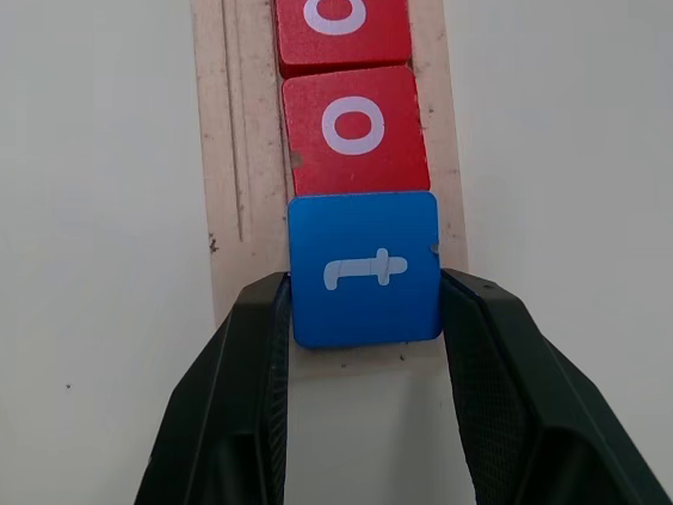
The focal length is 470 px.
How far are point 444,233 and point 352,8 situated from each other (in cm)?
6.1

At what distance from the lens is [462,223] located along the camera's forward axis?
13.2 centimetres

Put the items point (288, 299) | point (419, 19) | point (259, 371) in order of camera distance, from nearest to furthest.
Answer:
point (259, 371)
point (288, 299)
point (419, 19)

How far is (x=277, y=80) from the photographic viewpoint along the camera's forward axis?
125mm

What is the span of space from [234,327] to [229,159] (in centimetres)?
6.4

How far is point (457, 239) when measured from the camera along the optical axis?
0.429 feet

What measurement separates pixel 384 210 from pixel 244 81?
0.198ft

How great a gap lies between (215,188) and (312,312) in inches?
1.92

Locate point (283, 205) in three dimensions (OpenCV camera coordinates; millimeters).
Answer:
(-14, -12, 121)

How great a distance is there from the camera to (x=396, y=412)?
0.116 metres

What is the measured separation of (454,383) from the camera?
0.091m

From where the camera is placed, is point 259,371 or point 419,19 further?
point 419,19

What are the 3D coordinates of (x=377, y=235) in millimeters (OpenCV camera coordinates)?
(8, -3, 94)

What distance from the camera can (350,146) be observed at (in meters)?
0.110

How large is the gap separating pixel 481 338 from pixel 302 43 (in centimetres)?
7.8

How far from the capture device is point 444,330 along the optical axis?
95mm

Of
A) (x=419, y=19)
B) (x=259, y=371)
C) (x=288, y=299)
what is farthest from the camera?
(x=419, y=19)

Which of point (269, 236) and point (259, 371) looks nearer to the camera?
point (259, 371)

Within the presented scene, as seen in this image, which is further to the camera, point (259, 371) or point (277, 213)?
point (277, 213)

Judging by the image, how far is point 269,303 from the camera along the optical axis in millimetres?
79

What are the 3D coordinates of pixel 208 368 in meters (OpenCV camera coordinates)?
(-0.019, 0.017, 0.068)

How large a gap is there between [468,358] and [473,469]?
0.063 feet

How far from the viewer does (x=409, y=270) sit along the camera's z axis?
95mm
